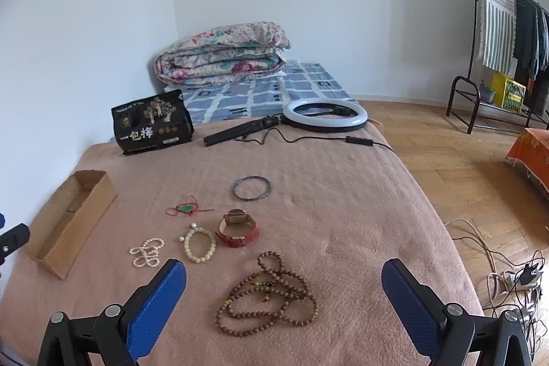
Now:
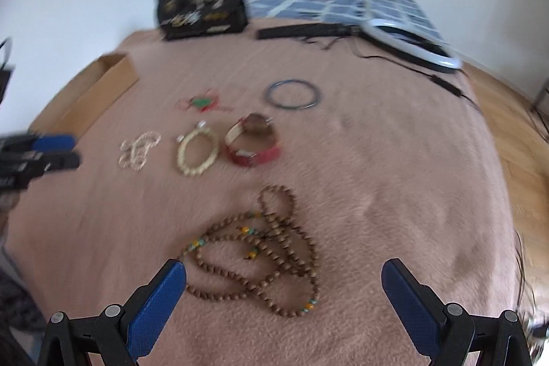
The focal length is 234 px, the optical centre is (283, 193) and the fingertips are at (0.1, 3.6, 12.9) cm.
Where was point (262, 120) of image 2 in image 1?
[241, 212]
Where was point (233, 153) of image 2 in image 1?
[229, 239]
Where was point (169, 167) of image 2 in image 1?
[182, 260]
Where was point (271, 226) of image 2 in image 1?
[272, 275]
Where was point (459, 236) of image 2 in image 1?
[396, 241]
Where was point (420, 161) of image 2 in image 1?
[352, 207]
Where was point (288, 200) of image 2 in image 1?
[276, 258]
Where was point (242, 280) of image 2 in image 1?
[267, 314]
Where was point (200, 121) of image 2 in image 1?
[192, 223]
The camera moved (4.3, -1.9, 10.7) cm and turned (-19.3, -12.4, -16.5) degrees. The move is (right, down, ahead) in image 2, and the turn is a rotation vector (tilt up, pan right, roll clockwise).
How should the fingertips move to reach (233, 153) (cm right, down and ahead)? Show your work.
Same point in image 1: (229, 239)
Lens distortion: small
Without the rotation = (229, 239) rotated by (19.3, 12.4, 16.5) degrees = (281, 150)
Disparity in x = 281 - 233 = 48 px
Pixels from centre = 281 - 283 = -2 px
Depth = (focal length * move right - pixels from centre * move ahead) / disparity = (234 * 4.3 - (-2) * 10.7) / 48 = (1006.2 - (-21.4)) / 48 = 1027.6 / 48 = 21.4 cm
Right of the camera: about -4.8 cm
Down from the camera: about -3.8 cm
Offset = (right, down, depth) - fingertips = (-4.8, -3.8, 21.4) - (0.1, 3.6, 12.9) = (-4.9, -7.4, 8.5) cm
Between the fingers? no
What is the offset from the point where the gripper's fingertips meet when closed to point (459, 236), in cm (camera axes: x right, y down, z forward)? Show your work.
Same point in image 1: (396, 241)
Lens distortion: noticeable, but triangulation still works here
Without the rotation = (396, 241) rotated by (19.3, 12.4, 16.5) degrees = (451, 204)
Disparity in y = 204 - 236 = -32 px
Pixels from centre = 204 - 193 = 11 px
Depth = (focal length * move down - pixels from centre * move ahead) / disparity = (234 * (-1.9) - 11 * 10.7) / (-32) = (-444.6 - 117.7) / (-32) = -562.3 / (-32) = 17.6 cm
Right of the camera: about 17.0 cm
Down from the camera: about 4.2 cm
Offset = (right, down, depth) - fingertips = (17.0, 4.2, 17.6) - (0.1, 3.6, 12.9) = (16.9, 0.6, 4.7) cm
Between the fingers? no
